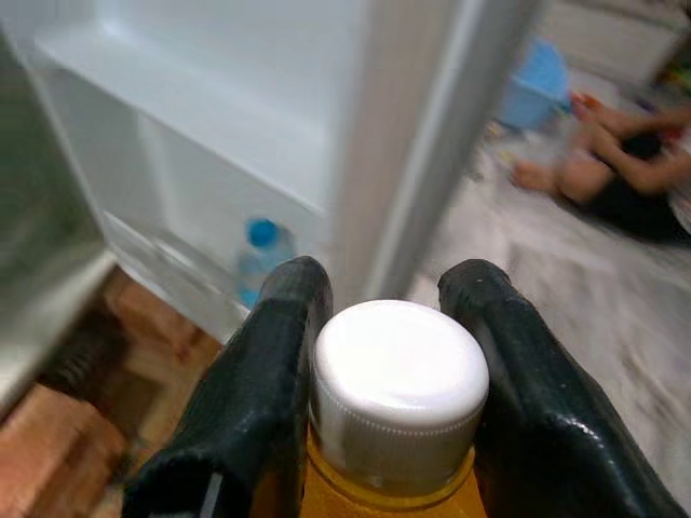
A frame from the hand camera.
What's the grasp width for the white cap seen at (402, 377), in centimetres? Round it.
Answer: It's about 3 cm across.
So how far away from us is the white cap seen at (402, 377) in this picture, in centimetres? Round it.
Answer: 7 cm, roughly.
